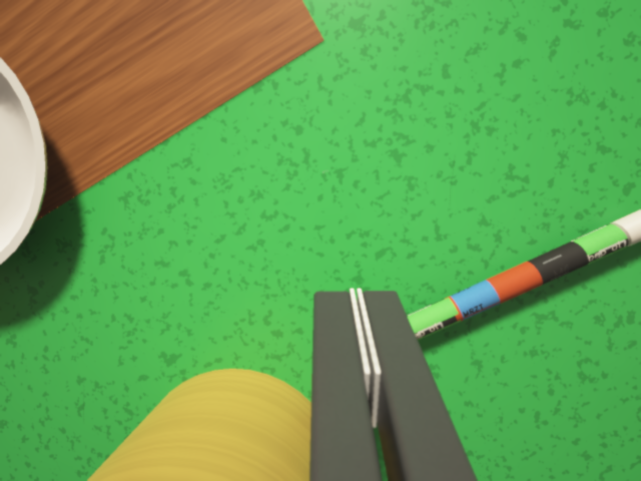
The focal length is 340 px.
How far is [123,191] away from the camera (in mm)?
125

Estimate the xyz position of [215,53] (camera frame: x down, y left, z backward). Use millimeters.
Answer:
(-65, 36, -118)

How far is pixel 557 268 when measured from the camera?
109mm

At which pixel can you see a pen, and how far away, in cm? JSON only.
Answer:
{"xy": [528, 276], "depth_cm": 11.0}

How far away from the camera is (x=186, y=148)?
122mm

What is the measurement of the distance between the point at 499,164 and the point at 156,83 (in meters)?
0.122

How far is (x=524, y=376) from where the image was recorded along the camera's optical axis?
0.122 m

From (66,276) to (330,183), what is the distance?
106mm

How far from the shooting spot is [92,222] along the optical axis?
4.98 inches

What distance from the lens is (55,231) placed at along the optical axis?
0.128m

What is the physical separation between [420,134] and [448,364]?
0.082 metres

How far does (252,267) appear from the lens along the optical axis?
0.124 m

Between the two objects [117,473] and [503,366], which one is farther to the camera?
[503,366]

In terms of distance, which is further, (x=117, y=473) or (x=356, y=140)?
(x=356, y=140)

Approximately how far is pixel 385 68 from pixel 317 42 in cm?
2.4

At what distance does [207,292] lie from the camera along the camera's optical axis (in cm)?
12.6

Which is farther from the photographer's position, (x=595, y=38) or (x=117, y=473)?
(x=595, y=38)

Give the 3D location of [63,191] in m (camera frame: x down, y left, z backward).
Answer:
(-0.018, 0.095, -0.126)
